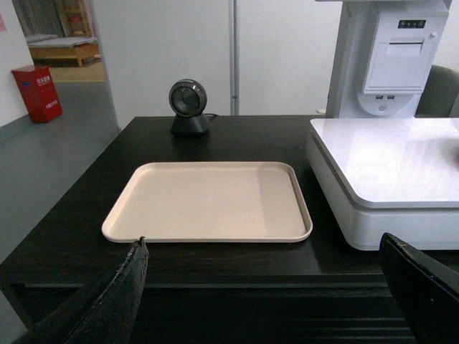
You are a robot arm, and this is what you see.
Question: Tell me whether the jaws would still fall short of the beige tray at x=177, y=202 once pushed 20 inches along their axis. True or false?
Answer: False.

Question: In this picture, the beige tray at x=177, y=202 is left of the gripper or right? Answer in a sentence.
Answer: Horizontally, the beige tray at x=177, y=202 is offset from the gripper to the left.

